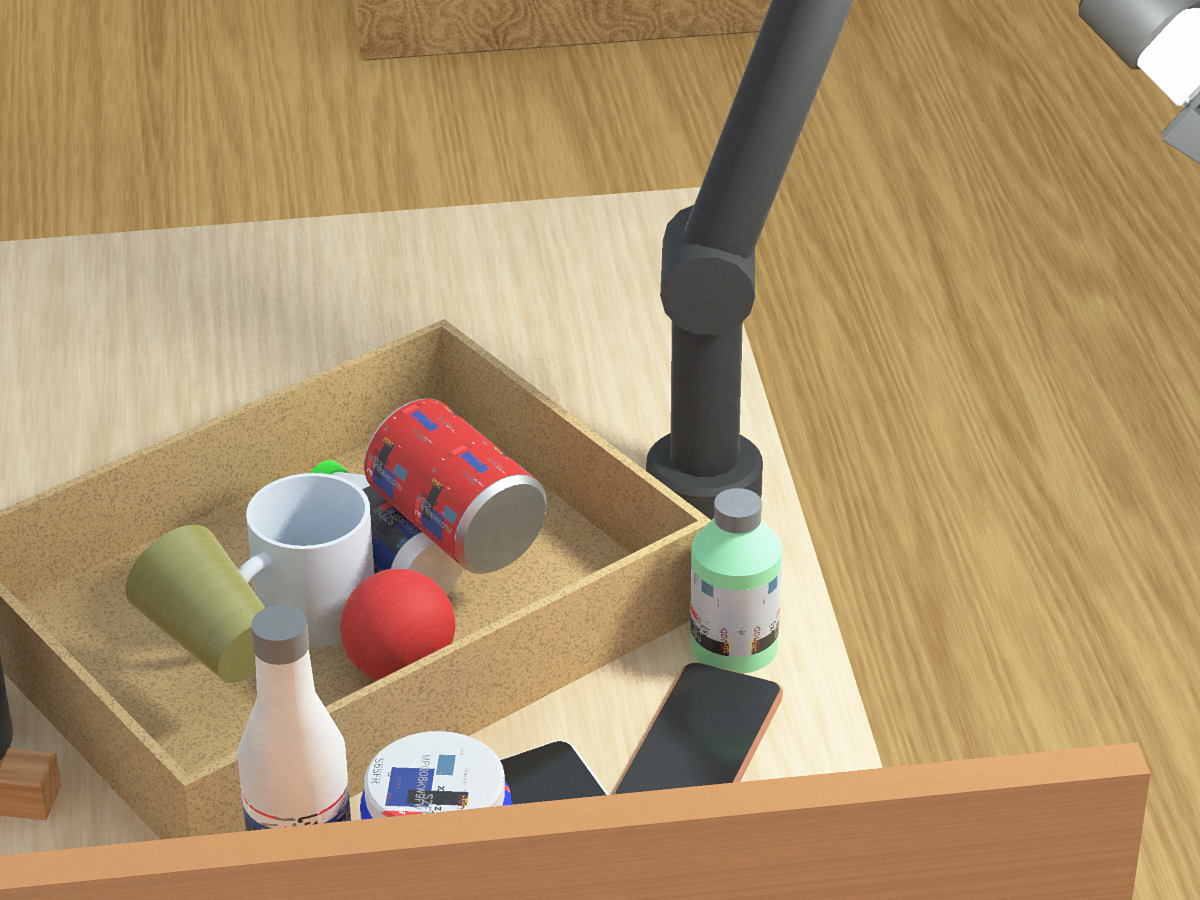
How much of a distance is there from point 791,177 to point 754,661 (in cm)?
173.5

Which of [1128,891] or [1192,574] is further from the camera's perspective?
[1192,574]

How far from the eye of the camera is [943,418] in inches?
123.19

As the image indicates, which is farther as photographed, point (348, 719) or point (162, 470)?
point (162, 470)

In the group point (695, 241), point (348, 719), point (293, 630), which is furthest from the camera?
point (695, 241)

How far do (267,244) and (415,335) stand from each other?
28.2 centimetres

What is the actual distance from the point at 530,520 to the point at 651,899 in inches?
25.05

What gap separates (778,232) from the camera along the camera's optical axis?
343.1cm

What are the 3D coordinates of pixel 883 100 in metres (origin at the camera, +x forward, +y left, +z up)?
(3.680, -0.361, 0.445)

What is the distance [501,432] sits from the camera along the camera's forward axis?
204.8 centimetres

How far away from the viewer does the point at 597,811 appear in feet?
4.059

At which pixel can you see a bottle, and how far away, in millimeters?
(289, 734), 1579 millimeters

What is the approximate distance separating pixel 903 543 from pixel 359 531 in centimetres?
119.4

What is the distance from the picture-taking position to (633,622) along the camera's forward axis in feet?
6.150

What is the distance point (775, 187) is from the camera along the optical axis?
6.077 ft

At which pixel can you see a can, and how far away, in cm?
(455, 485), 184.6 cm

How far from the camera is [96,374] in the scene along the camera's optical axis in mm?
2144

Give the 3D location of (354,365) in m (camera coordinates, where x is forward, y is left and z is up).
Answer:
(2.023, 0.172, 0.059)

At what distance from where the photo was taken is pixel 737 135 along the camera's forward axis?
1.826 m
